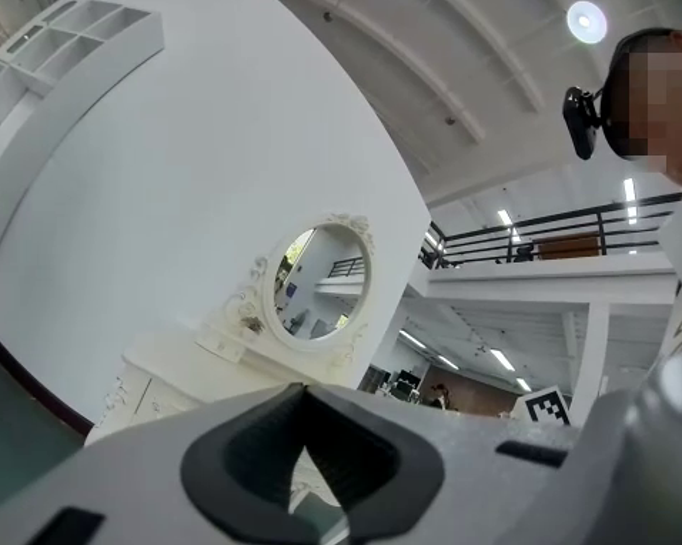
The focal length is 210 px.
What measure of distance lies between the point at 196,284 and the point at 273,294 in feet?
1.061

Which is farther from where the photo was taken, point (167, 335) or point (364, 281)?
point (364, 281)

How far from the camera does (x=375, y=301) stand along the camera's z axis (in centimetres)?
112.1

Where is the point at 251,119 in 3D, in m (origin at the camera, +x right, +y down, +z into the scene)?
(-0.417, -0.778, 0.889)

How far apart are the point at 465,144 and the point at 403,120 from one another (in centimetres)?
155.9

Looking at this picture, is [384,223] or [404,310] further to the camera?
[404,310]

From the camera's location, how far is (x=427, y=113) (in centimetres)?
417.1

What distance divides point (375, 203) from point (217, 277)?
92.0 cm

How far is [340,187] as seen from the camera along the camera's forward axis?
3.612ft

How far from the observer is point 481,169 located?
13.719 ft

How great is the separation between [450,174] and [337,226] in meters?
5.081

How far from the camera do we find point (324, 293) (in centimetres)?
102.3

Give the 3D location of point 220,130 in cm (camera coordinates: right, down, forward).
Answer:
(-54.2, -68.5, 81.3)

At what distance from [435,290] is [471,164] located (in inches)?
126.57

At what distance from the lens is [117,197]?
1.917ft

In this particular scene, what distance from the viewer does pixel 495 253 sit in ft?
10.999

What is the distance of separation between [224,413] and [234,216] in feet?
3.016

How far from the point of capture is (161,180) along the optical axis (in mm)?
683

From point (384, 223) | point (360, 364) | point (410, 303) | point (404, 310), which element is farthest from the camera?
point (404, 310)

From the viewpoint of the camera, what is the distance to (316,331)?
98.4 cm

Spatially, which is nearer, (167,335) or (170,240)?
(167,335)

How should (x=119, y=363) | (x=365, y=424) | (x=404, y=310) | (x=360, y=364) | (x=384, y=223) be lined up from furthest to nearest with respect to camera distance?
1. (x=404, y=310)
2. (x=384, y=223)
3. (x=360, y=364)
4. (x=119, y=363)
5. (x=365, y=424)

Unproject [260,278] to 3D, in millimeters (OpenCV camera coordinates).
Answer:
(-330, 25, 839)
